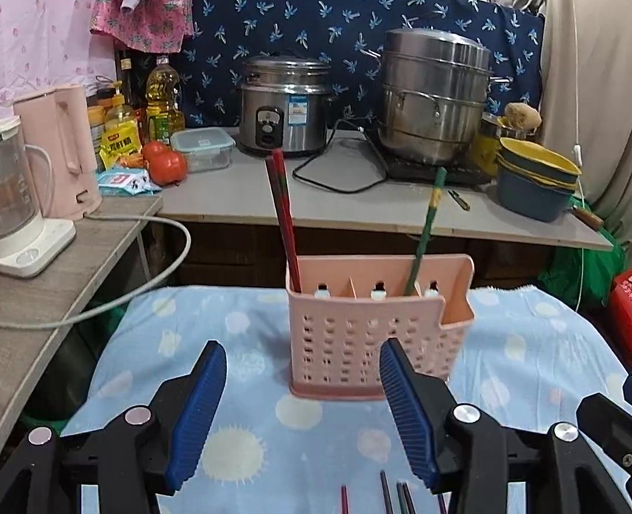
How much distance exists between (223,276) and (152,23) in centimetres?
82.5

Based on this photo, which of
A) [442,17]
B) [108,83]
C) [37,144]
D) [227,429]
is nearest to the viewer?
[227,429]

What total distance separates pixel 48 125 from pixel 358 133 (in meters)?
0.98

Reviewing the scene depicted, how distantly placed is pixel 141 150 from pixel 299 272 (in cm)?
67.0

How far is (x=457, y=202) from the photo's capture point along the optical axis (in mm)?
765

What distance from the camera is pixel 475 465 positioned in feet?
0.19

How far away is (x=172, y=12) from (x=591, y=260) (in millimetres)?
1436

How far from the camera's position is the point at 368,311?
0.30 m

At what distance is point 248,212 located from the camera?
651 millimetres

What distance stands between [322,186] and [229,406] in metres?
0.52

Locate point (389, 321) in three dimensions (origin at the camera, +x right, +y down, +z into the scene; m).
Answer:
(0.065, 0.057, 0.307)

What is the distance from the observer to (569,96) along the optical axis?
835 millimetres

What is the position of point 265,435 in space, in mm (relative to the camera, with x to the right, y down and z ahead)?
(-50, 181, 325)

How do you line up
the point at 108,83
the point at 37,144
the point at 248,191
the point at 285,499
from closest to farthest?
1. the point at 285,499
2. the point at 37,144
3. the point at 248,191
4. the point at 108,83

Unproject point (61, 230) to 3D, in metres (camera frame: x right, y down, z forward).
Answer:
(-0.405, -0.041, 0.459)

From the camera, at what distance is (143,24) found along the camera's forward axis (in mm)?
833

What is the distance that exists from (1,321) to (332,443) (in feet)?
1.43

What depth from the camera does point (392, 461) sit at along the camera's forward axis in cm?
30.3

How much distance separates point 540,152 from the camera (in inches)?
30.84

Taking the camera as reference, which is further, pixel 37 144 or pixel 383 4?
pixel 383 4

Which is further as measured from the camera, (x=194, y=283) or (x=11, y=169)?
(x=194, y=283)

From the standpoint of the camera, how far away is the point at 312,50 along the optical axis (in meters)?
0.99

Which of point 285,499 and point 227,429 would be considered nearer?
point 285,499
